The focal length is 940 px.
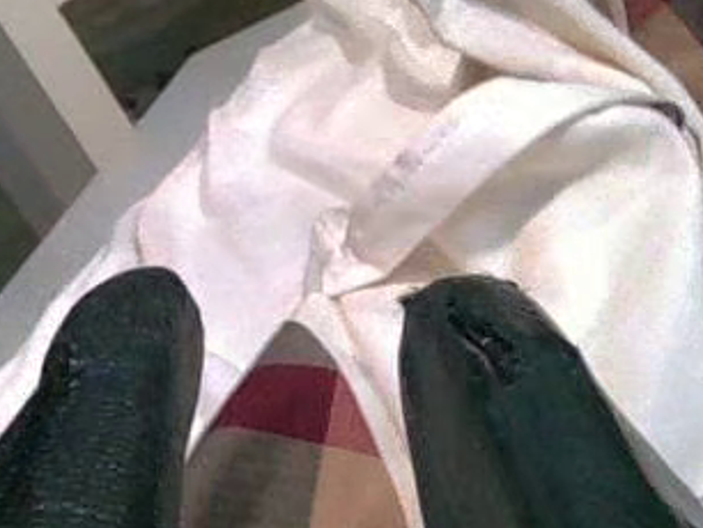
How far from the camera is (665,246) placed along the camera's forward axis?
0.200 meters

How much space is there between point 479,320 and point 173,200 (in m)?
0.444

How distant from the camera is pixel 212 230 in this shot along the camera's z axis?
0.462 meters

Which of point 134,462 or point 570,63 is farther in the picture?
point 570,63

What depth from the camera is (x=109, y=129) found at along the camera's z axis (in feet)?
3.351

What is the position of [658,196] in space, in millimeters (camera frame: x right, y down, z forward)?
(64, -14, 209)

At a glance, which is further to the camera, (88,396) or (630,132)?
(630,132)

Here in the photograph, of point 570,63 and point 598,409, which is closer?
point 598,409

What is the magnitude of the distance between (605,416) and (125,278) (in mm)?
47

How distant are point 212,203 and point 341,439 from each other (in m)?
0.331

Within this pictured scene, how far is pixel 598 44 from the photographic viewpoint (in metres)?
0.226

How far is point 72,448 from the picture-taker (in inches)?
2.61

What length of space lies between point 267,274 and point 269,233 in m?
0.041

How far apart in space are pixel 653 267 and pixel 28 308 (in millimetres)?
399

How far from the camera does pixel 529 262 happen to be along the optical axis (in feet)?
0.691

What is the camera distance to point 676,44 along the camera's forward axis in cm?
25.2

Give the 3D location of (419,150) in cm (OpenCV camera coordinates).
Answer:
(1.5, -2.6, 21.9)

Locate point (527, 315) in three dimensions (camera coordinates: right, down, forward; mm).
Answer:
(16, 5, 88)

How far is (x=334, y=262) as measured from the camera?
0.749ft

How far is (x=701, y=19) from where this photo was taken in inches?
9.87
